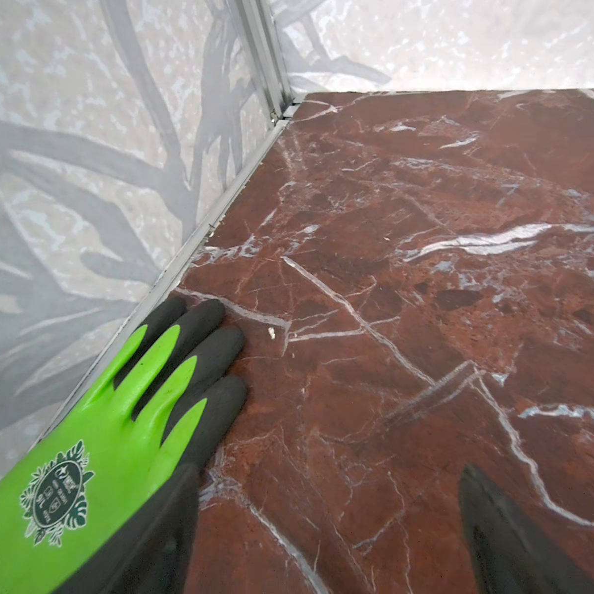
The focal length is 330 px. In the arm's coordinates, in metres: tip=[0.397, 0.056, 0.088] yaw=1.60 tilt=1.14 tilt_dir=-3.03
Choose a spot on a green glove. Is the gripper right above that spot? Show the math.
Green glove: at (101, 438)
Where the gripper would land: (358, 518)
Offset right in the picture ~ -0.138 m
Offset up in the picture ~ 0.036 m
Picture right, in the arm's axes = (cos(yaw), sin(yaw)) = (cos(1.60), sin(1.60)) = (-0.029, 1.000)
Picture up, in the arm's axes = (-sin(yaw), cos(yaw)) = (-1.000, -0.029)
Move = offset right * picture right + offset up * picture up = -0.138 * (-0.029, 1.000) + 0.036 * (-1.000, -0.029) = (-0.032, -0.139) m
Goal = tip + move = (0.397, 0.056) + (-0.032, -0.139) = (0.365, -0.083) m
Length of the move = sqrt((-0.032)**2 + (-0.139)**2) = 0.143 m
Lined up (within 0.02 m)? 0.143 >= 0.02, so no
